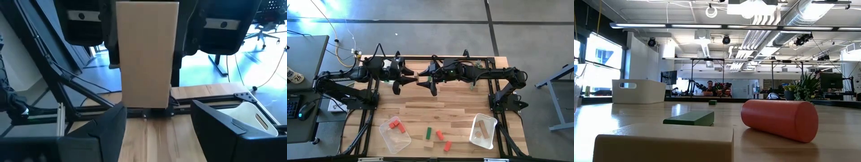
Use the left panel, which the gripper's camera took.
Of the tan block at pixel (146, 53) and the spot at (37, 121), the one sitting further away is the spot at (37, 121).
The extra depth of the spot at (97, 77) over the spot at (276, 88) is eight hundred forty-one millimetres.
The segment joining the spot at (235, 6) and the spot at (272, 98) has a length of two thousand one hundred ninety-seven millimetres.
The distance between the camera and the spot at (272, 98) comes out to one thousand seven hundred fifty-six millimetres.
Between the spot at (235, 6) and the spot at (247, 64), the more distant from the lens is the spot at (247, 64).
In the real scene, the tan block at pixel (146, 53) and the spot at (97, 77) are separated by two thousand eight hundred fourteen millimetres, point to point.
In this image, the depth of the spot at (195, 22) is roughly one hundred twenty-seven millimetres.
